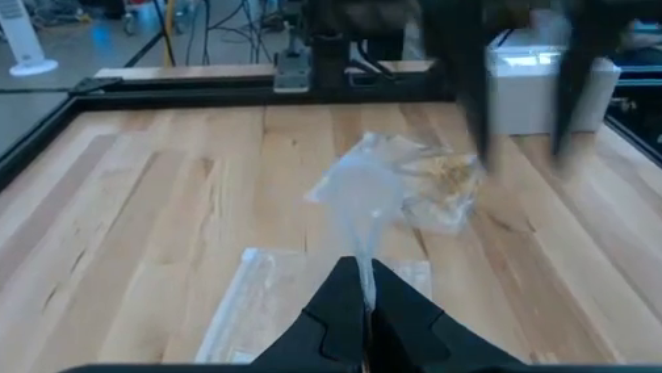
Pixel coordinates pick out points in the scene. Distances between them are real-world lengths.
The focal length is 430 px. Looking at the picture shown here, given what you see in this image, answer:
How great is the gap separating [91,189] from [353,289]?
45.0 cm

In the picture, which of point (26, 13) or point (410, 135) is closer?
point (410, 135)

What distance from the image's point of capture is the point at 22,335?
29.6 cm

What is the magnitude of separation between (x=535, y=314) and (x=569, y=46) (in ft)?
0.661

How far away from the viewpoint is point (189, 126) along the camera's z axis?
0.571 meters

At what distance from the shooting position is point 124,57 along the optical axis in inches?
126.16

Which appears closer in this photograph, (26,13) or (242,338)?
(242,338)

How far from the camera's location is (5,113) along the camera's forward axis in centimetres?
237.7

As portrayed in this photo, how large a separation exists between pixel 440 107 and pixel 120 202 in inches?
17.14

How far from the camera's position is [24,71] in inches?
116.52

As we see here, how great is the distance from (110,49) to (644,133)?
3636 mm

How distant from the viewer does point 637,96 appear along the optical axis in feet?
2.081

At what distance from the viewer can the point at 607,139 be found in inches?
20.84

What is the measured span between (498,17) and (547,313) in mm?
219

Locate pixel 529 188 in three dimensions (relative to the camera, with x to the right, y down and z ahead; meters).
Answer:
(0.207, 0.002, 0.445)

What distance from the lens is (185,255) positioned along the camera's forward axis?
36.5cm

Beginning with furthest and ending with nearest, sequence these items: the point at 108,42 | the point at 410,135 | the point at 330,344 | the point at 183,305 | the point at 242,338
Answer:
the point at 108,42 → the point at 410,135 → the point at 183,305 → the point at 242,338 → the point at 330,344

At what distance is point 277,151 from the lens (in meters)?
0.512

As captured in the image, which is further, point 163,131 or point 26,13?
point 26,13

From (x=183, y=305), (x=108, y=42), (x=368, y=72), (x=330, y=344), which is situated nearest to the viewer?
(x=330, y=344)

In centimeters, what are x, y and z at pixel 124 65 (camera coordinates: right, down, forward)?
(-149.1, -87.4, 306.1)

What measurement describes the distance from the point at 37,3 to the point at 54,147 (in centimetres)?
407.6

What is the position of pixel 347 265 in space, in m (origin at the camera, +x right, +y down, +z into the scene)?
(0.004, 0.019, 0.100)
